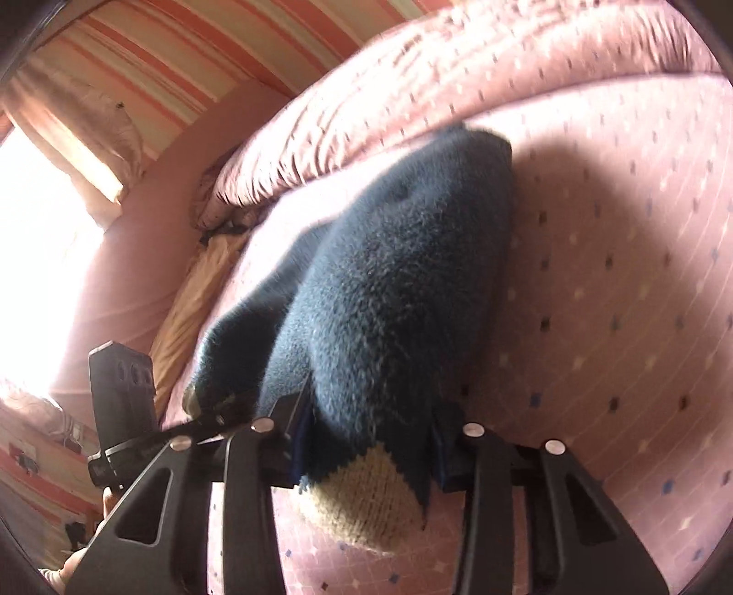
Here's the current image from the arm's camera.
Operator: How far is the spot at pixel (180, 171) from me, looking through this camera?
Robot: 97.6 centimetres
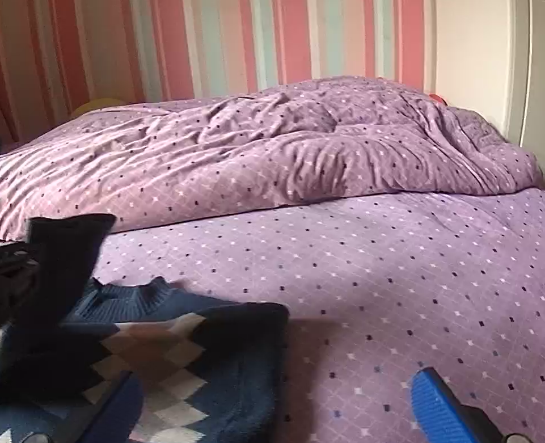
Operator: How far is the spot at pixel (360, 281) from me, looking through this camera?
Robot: 48.3 centimetres
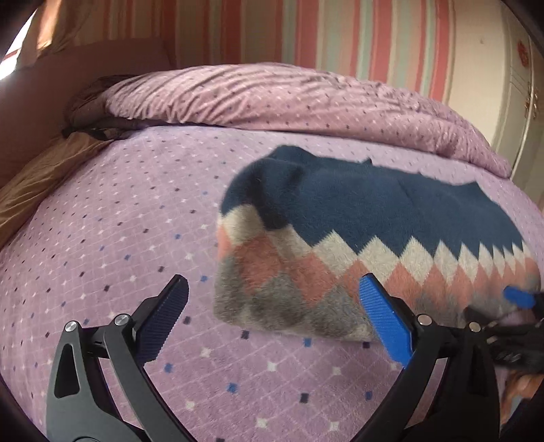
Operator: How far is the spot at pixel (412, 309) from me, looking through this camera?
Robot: 14.0 centimetres
